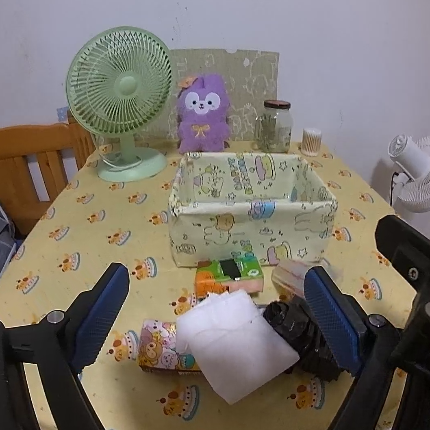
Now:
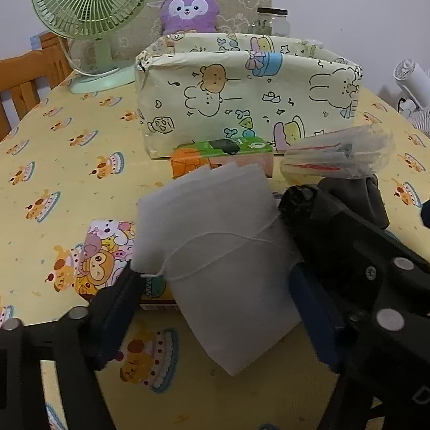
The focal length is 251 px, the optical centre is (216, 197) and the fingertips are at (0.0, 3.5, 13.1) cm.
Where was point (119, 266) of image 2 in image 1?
[166, 350]
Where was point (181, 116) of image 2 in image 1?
[201, 245]
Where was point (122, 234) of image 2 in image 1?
[165, 330]
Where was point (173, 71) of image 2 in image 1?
[196, 217]
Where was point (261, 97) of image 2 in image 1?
[259, 231]
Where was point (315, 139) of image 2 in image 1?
[295, 265]
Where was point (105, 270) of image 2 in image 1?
[157, 353]
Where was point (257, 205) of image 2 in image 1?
[249, 318]
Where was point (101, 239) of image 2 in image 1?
[152, 333]
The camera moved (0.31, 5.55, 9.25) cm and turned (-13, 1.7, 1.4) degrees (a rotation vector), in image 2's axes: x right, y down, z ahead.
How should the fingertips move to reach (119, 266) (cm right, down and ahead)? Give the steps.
In image 1: (166, 350)
Lens distortion: large, but it mostly cancels out here
Corrected for the turn = (166, 350) rotated by (13, -1.7, -1.4) degrees = (166, 282)
Parallax in x = 166 - 119 = 47 px
Pixels from centre = 166 - 216 = -50 px
Depth = (focal length * move right - pixels from centre * move ahead) / parallax = (251 * 0.31 - (-50) * 9.25) / 47 = (77.81 - (-462.5)) / 47 = 540.31 / 47 = 11.5 cm
Right of the camera ~ -4.8 cm
Down from the camera ~ 3.4 cm
From the fingertips = (right, down, depth) - fingertips = (-4.8, 3.4, 11.5) - (0.0, 3.5, 13.1) = (-4.8, -0.1, -1.6) cm
Would closing now pinch that exact spot? maybe
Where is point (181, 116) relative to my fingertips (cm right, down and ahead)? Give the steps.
In image 1: (201, 245)
Lens distortion: small
Corrected for the turn = (201, 245) rotated by (13, -1.7, -1.4) degrees = (194, 188)
Parallax in y = 188 - 116 = 72 px
Pixels from centre = 188 - 197 = -9 px
Depth = (focal length * move down - pixels from centre * move ahead) / parallax = (251 * 5.55 - (-9) * 9.25) / 72 = (1393.05 - (-83.25)) / 72 = 1476.3 / 72 = 20.5 cm
Right of the camera ~ -2.9 cm
Down from the camera ~ -6.9 cm
From the fingertips = (right, down, depth) - fingertips = (-2.9, -6.9, 20.5) - (0.0, 3.5, 13.1) = (-2.9, -10.4, 7.4) cm
Would closing now pinch that exact spot? no
